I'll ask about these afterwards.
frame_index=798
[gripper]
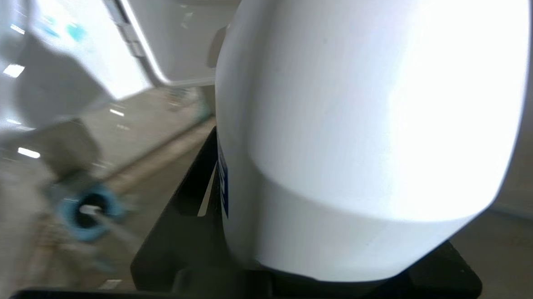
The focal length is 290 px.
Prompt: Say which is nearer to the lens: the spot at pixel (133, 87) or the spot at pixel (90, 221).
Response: Going with the spot at pixel (133, 87).

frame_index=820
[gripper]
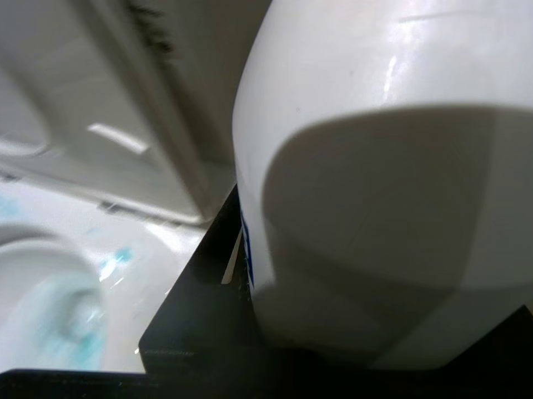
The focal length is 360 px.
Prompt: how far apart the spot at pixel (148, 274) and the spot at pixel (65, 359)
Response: 25.5 centimeters

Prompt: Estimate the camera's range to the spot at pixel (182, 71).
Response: 28.5 centimeters, roughly.

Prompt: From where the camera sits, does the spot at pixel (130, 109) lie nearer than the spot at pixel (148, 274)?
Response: yes

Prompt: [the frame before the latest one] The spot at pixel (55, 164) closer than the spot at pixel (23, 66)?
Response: no

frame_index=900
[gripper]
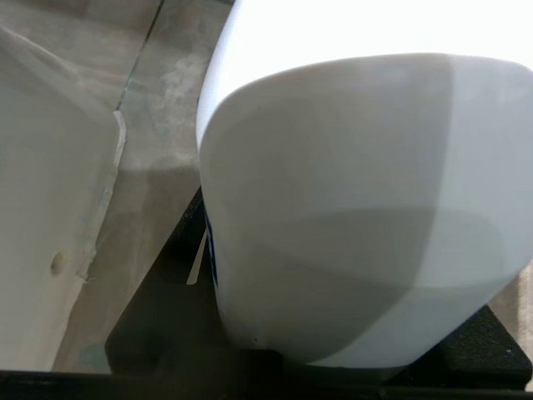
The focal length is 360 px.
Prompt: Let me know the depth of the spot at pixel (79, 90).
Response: Around 34.0 centimeters.

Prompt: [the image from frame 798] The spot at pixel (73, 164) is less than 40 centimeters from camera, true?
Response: no

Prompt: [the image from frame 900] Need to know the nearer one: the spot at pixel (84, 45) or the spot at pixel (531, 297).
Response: the spot at pixel (531, 297)

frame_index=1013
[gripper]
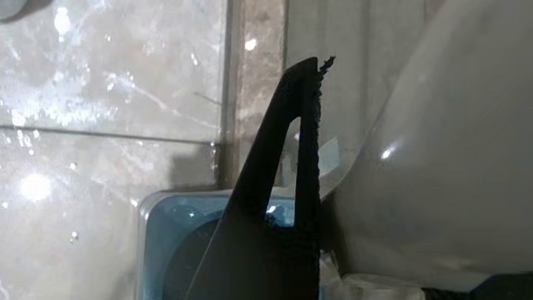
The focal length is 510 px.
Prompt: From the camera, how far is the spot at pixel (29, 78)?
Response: Approximately 45.5 centimeters.

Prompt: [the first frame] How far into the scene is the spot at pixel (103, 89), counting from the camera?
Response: I'd say 37.0 centimeters.

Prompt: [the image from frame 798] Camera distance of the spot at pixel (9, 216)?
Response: The camera is 65.2 centimeters from the spot at pixel (9, 216).

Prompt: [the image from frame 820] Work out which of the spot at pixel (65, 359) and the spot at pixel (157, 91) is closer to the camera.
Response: The spot at pixel (157, 91) is closer.

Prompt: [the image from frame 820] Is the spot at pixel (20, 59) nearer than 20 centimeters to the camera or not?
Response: no

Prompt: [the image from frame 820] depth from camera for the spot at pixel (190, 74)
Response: Depth: 28.9 centimeters.

